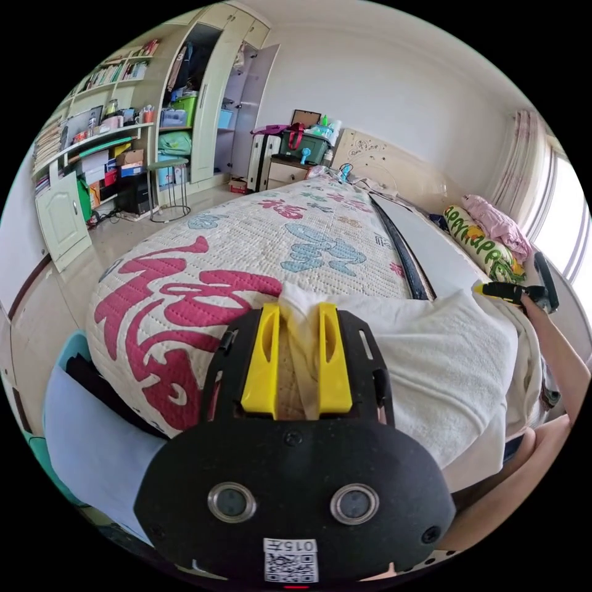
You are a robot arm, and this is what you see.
Query: Tell me: the surface at (258, 200) or the surface at (430, 216), which is nearer the camera? Reply in plain English.
Result: Of the surface at (258, 200) and the surface at (430, 216), the camera is closer to the surface at (258, 200).
Query: Find the distance between the surface at (390, 193) and the camera. Reply in plain English.
Result: The distance from the camera to the surface at (390, 193) is 1.50 metres.
Query: Under 0.06 metres from the camera, the surface at (185, 391)? Answer yes or no.
Result: No
